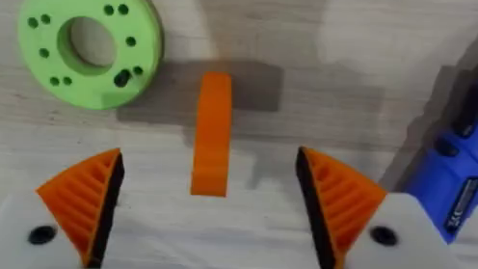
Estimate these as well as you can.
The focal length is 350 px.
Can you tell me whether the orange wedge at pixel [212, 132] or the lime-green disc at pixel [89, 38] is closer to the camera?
It looks like the orange wedge is nearer.
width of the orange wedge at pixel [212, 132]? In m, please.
Maybe 0.020 metres.
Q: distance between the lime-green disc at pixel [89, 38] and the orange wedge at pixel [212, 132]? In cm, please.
11.4 centimetres
